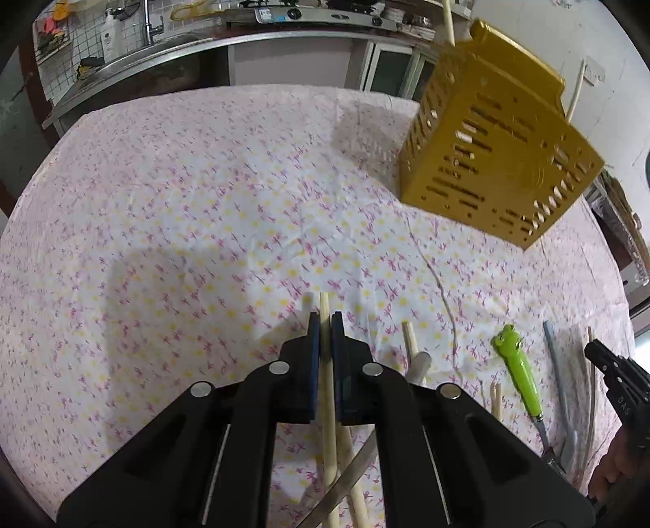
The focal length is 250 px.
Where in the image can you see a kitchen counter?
(203, 45)

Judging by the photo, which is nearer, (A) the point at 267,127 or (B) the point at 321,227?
(B) the point at 321,227

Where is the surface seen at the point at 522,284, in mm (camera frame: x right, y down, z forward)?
(175, 23, 171)

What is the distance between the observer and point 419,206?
0.625 feet

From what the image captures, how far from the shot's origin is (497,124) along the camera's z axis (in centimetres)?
11.3

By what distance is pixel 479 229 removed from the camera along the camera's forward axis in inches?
7.60

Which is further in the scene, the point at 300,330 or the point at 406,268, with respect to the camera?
the point at 406,268

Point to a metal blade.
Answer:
[349, 479]

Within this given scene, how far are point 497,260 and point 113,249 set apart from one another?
302 mm

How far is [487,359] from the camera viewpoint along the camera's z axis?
0.437 feet

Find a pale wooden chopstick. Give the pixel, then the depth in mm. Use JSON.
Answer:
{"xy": [324, 304], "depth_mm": 127}

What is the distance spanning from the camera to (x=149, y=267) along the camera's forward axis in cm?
13.0

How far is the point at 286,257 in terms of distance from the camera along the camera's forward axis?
0.487 feet

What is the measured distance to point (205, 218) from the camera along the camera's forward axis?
0.501 ft

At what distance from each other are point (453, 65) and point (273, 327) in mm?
195

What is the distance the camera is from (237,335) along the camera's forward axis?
0.399 ft

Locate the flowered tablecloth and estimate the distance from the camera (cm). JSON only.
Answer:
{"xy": [183, 203], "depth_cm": 15.6}

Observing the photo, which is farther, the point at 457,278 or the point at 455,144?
the point at 457,278

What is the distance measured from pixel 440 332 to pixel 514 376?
7.6cm

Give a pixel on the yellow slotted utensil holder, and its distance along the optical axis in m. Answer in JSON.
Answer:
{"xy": [492, 163], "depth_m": 0.138}

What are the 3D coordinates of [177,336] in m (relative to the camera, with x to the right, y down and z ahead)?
(-0.079, 0.042, 0.114)

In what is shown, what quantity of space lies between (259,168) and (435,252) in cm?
14.7
